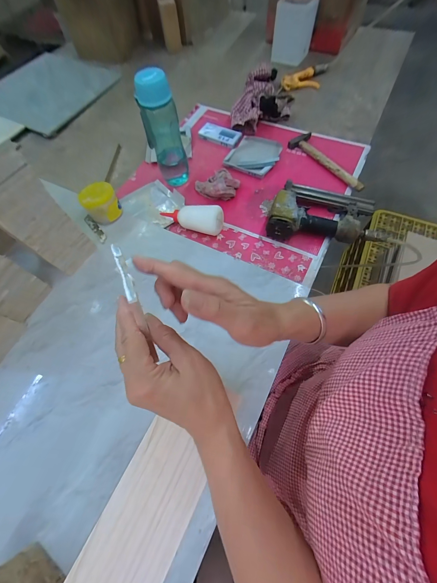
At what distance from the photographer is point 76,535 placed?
0.335 m

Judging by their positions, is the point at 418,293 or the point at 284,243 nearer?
the point at 418,293

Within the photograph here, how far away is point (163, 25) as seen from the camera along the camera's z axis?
962 millimetres

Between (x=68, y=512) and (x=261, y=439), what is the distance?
0.320m

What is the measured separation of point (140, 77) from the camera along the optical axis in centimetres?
45.0

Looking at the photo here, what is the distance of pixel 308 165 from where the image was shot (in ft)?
2.129

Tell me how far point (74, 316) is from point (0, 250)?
0.890 ft

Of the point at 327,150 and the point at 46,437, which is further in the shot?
the point at 327,150

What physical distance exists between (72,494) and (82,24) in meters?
1.437

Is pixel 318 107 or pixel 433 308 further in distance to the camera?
pixel 318 107

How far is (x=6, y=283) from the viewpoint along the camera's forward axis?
1.387 feet

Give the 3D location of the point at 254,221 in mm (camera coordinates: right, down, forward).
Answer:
(86, -170, 573)

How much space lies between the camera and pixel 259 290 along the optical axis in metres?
0.491

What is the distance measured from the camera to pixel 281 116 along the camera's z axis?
29.56 inches

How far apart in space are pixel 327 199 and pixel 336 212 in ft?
0.131

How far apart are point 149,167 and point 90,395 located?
0.619 meters

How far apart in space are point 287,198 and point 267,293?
0.223 meters

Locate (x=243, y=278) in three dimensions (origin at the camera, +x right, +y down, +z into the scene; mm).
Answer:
(52, -26, 498)

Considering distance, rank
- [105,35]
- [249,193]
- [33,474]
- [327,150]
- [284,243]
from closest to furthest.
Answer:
[33,474] → [284,243] → [249,193] → [327,150] → [105,35]

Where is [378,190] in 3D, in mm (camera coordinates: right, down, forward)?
(1116, -699, 1649)

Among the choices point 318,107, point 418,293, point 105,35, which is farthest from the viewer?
point 105,35

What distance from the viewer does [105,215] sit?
1.849 ft

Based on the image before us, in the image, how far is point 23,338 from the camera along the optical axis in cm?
46.8
